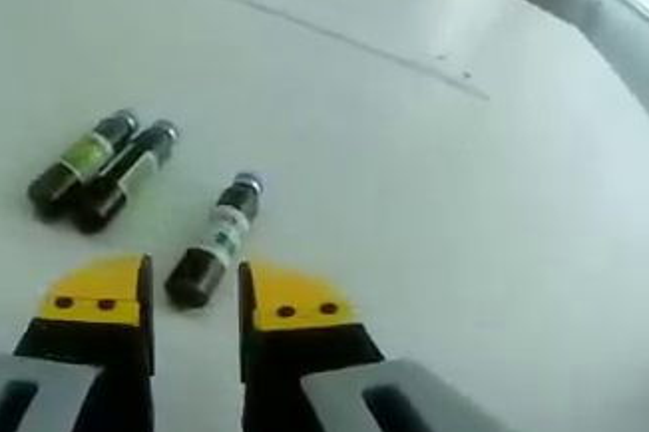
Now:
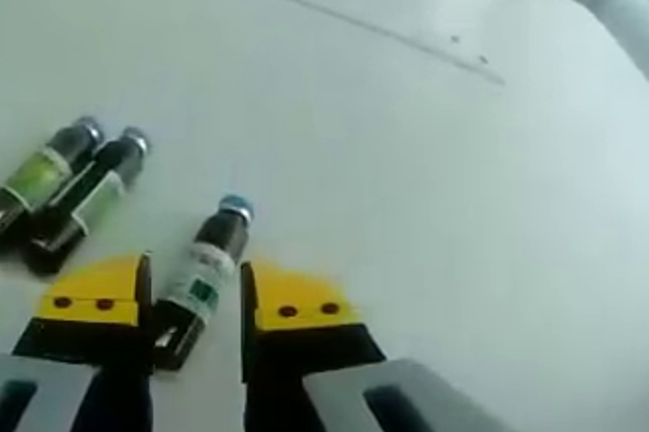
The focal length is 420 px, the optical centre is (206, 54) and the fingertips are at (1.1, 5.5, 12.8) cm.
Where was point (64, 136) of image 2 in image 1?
[107, 124]
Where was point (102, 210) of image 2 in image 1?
[139, 184]
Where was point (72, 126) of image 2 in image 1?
[113, 117]
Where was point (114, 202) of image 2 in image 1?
[149, 178]
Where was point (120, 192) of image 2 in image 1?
[154, 170]
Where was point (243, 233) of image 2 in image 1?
[258, 202]
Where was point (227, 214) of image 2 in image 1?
[244, 187]
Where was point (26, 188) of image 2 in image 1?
[79, 163]
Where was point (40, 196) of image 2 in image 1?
[90, 169]
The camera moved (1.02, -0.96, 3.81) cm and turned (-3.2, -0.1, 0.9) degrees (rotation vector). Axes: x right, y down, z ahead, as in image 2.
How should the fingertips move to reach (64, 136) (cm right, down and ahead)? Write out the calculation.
In image 1: (107, 124)
Lens distortion: too large to triangulate
Estimated depth ≈ 16.0 cm
Right of the camera ≈ -5.7 cm
Down from the camera ≈ 3.3 cm
Offset = (right, down, depth) - fingertips = (-5.7, 3.3, 16.0) - (1.1, 5.5, 12.8) = (-6.8, -2.2, 3.2) cm
Between the fingers? no
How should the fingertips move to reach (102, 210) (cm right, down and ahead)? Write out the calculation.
In image 1: (139, 184)
Lens distortion: too large to triangulate
Estimated depth ≈ 14.0 cm
Right of the camera ≈ -3.7 cm
Down from the camera ≈ 5.6 cm
Offset = (right, down, depth) - fingertips = (-3.7, 5.6, 14.0) - (1.1, 5.5, 12.8) = (-4.8, 0.1, 1.2) cm
Between the fingers? maybe
